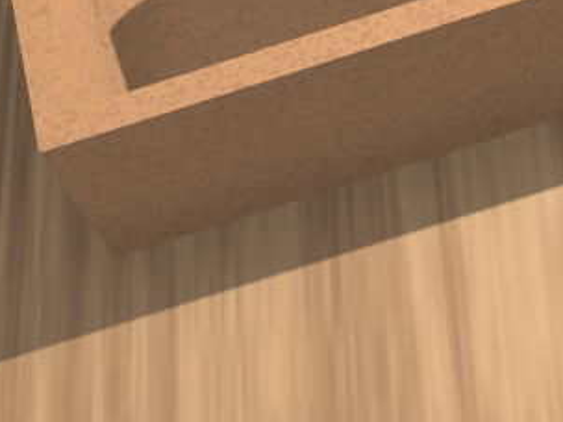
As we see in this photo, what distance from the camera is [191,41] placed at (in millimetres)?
550

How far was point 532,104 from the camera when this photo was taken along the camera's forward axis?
0.494 m

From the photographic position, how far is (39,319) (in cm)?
51.2

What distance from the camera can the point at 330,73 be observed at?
0.451 metres

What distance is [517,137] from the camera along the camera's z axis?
1.658 ft

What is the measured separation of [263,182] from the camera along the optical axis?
49.7cm

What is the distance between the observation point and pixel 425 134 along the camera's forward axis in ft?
1.622

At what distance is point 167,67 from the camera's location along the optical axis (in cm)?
54.7
